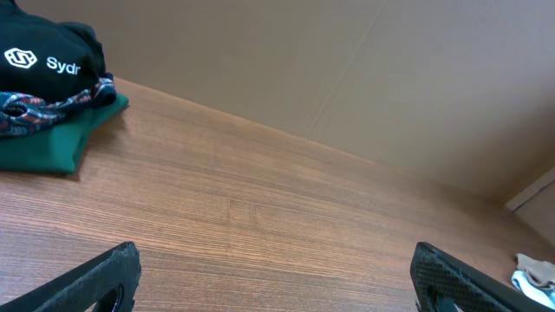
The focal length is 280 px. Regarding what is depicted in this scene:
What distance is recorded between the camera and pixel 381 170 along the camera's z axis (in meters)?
0.71

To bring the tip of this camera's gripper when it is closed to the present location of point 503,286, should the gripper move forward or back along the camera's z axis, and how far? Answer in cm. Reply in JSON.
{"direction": "back", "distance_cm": 3.0}

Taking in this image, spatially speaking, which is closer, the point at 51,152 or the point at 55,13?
the point at 51,152

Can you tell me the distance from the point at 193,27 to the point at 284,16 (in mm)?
167

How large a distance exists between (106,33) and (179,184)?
338 mm

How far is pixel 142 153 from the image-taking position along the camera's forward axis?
0.39m

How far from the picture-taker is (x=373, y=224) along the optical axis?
1.581 feet

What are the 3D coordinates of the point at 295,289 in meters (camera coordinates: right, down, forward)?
(0.019, 0.145, 0.305)

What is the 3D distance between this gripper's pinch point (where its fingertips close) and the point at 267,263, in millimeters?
241

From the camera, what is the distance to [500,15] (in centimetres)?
57.1

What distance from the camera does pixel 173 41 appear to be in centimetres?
52.0

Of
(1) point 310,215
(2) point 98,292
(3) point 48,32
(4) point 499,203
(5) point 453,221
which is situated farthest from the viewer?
(4) point 499,203

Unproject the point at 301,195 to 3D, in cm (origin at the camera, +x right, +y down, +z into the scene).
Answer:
(3.8, 6.4, 46.6)

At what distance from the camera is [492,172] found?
83.4 centimetres

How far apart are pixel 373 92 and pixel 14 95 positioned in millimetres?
600

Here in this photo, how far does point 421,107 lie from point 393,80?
0.12 metres

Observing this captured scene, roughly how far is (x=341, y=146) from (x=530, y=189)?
674 millimetres

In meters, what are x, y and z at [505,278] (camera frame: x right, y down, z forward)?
(0.423, 0.227, 0.518)

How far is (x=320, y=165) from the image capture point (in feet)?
1.92

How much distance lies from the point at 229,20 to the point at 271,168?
28.2 cm

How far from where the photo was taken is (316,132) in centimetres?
67.3

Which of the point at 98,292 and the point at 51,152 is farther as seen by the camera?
the point at 51,152

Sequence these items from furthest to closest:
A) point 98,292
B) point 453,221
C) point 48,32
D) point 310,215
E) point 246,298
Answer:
point 453,221 → point 310,215 → point 48,32 → point 246,298 → point 98,292

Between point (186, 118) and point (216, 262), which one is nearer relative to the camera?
point (216, 262)

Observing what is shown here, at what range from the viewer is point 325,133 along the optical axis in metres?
0.68

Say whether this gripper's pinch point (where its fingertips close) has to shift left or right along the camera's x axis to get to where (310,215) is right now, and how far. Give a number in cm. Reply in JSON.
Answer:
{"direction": "right", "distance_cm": 5.0}

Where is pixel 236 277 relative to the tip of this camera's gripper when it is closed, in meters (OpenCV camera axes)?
(-0.042, 0.091, 0.193)
